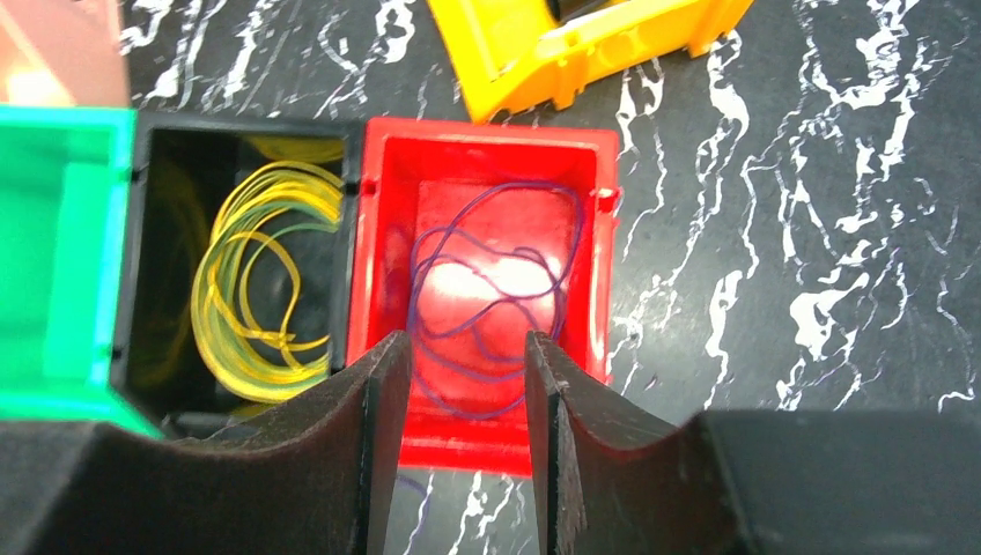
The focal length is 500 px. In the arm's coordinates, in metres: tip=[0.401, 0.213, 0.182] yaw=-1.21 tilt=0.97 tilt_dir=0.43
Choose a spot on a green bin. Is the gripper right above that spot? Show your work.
Green bin: pixel (66, 147)
Where the gripper would land: (504, 335)
Offset right in the picture ≈ -0.255 m
Offset up in the picture ≈ 0.113 m
Picture right, in the arm's axes = (cos(yaw), sin(yaw)) = (cos(-1.21), sin(-1.21)) = (0.353, -0.936)
Picture up, in the arm's axes = (-sin(yaw), cos(yaw)) = (0.936, 0.353)
Move = offset right * picture right + offset up * picture up = -0.255 * (0.353, -0.936) + 0.113 * (0.936, 0.353) = (0.016, 0.279) m
New position = tip + move = (0.401, 0.213) + (0.016, 0.279) = (0.417, 0.492) m
Length of the move = sqrt(0.016^2 + 0.279^2) = 0.279 m
Lined up (within 0.02 m)? 0.279 >= 0.02, so no
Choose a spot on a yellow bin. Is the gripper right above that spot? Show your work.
Yellow bin: pixel (525, 58)
Where the gripper would land: (504, 335)
Offset right in the picture ≈ 0.017 m
Offset up in the picture ≈ 0.136 m
Picture right, in the arm's axes = (cos(yaw), sin(yaw)) = (cos(-1.21), sin(-1.21)) = (0.353, -0.936)
Picture up, in the arm's axes = (-sin(yaw), cos(yaw)) = (0.936, 0.353)
Move = offset right * picture right + offset up * picture up = 0.017 * (0.353, -0.936) + 0.136 * (0.936, 0.353) = (0.133, 0.032) m
New position = tip + move = (0.401, 0.213) + (0.133, 0.032) = (0.534, 0.245) m
Length of the move = sqrt(0.133^2 + 0.032^2) = 0.137 m
Lined up (within 0.02 m)? 0.137 >= 0.02, so no
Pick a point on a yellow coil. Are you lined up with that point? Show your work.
Yellow coil: pixel (290, 185)
Where the gripper would land: (504, 335)
Offset right in the picture ≈ -0.129 m
Offset up in the picture ≈ 0.092 m
Picture right, in the arm's axes = (cos(yaw), sin(yaw)) = (cos(-1.21), sin(-1.21)) = (0.353, -0.936)
Picture up, in the arm's axes = (-sin(yaw), cos(yaw)) = (0.936, 0.353)
Move = offset right * picture right + offset up * picture up = -0.129 * (0.353, -0.936) + 0.092 * (0.936, 0.353) = (0.041, 0.153) m
New position = tip + move = (0.401, 0.213) + (0.041, 0.153) = (0.442, 0.366) m
Length of the move = sqrt(0.041^2 + 0.153^2) = 0.158 m
Lined up (within 0.02 m)? 0.158 >= 0.02, so no
